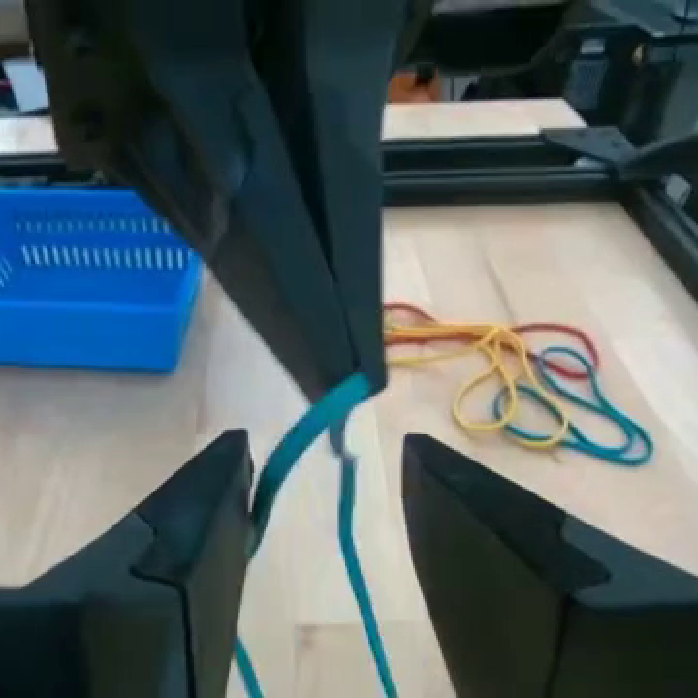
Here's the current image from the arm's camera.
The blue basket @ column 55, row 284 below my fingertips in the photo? no
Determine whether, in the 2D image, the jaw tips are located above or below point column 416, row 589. above
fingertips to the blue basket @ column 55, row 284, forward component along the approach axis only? 30.3 cm
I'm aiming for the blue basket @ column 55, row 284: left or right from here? left
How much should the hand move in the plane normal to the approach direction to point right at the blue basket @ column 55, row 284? left 15.2 cm and down 4.7 cm
